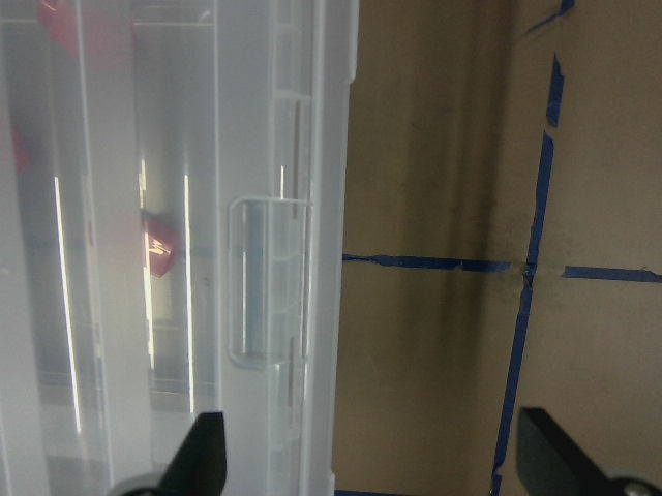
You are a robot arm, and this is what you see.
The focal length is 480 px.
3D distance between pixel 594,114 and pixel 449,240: 0.150 metres
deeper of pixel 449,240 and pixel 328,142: Pixel 449,240
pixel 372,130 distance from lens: 0.386 metres
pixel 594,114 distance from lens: 0.377 metres
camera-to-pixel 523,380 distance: 0.431 metres
